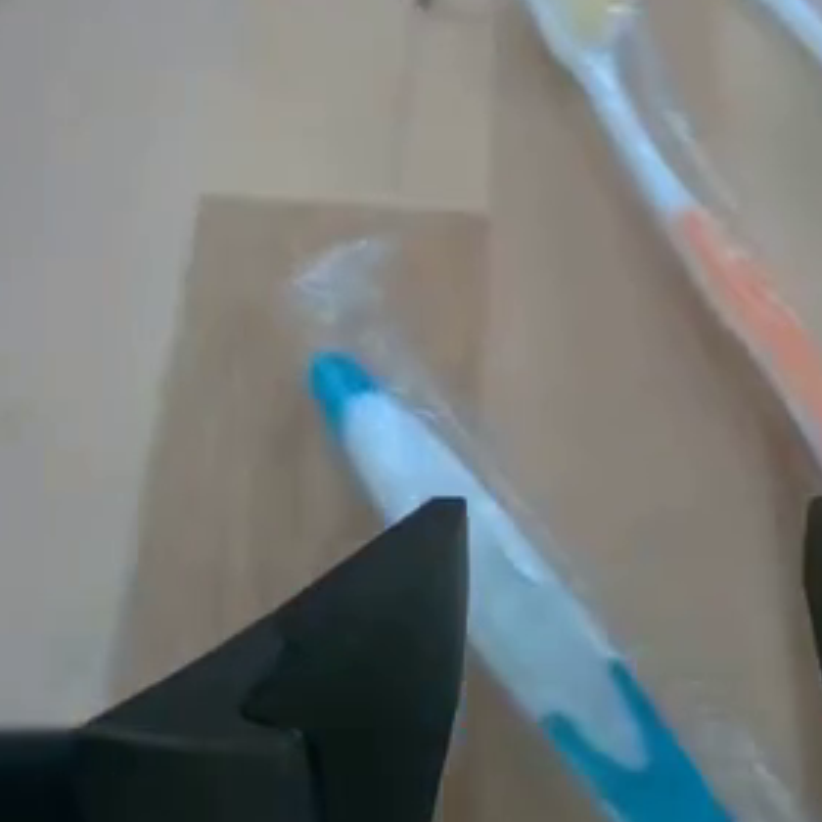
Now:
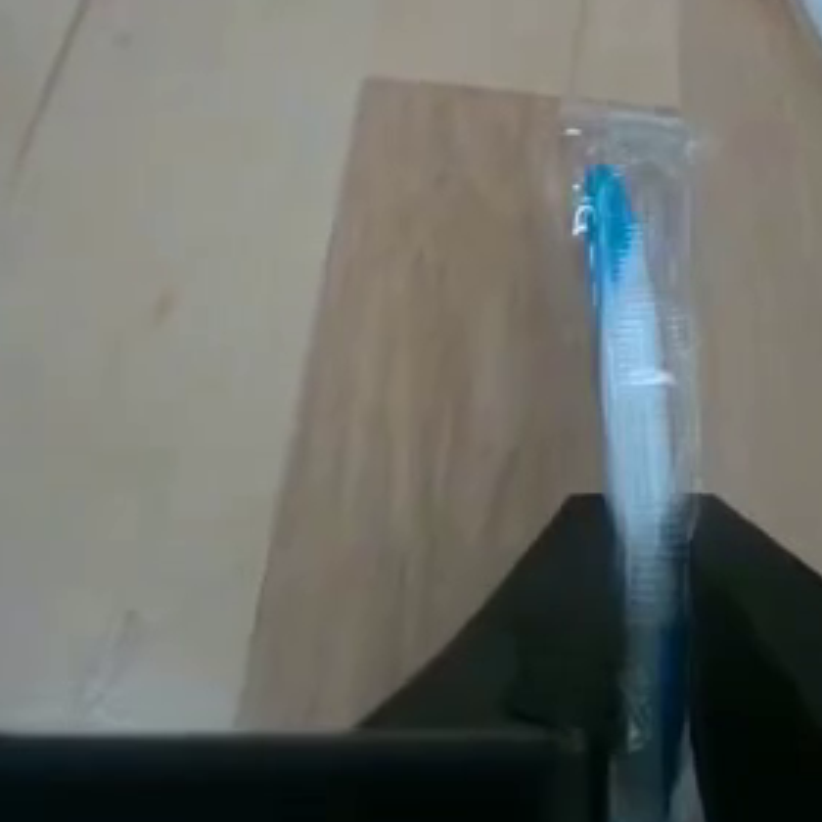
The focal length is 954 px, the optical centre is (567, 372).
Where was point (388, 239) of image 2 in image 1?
[226, 345]
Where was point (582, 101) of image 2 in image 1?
[402, 209]
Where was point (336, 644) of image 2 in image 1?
hidden
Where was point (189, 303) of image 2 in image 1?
[40, 414]
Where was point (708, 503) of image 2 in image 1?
on the gripper
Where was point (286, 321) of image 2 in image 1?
[131, 426]
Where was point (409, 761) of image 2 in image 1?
on the gripper
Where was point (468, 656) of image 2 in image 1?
on the gripper
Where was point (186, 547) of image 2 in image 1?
[40, 639]
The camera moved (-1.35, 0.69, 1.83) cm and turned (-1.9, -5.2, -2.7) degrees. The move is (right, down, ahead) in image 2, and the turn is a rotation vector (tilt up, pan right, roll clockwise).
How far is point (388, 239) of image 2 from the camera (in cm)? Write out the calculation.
Same point in image 1: (226, 345)
Lens distortion: small
Without the rotation = (226, 345) rotated by (1.9, 5.2, 2.7) degrees = (323, 301)
Disparity in x = 323 - 388 = -65 px
Pixels from centre = 323 - 567 = -244 px
Depth = (focal length * move right - pixels from centre * move ahead) / disparity = (954 * (-1.35) - (-244) * 1.83) / (-65) = (-1287.9 - (-446.52)) / (-65) = -841.38 / (-65) = 12.9 cm
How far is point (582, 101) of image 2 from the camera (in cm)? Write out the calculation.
Same point in image 1: (402, 209)
Lens distortion: small
Without the rotation = (402, 209) rotated by (1.9, 5.2, 2.7) degrees = (498, 173)
Disparity in x = 498 - 582 = -84 px
Pixels from centre = 498 - 567 = -69 px
Depth = (focal length * move right - pixels from centre * move ahead) / disparity = (954 * (-1.35) - (-69) * 1.83) / (-84) = (-1287.9 - (-126.27)) / (-84) = -1161.63 / (-84) = 13.8 cm
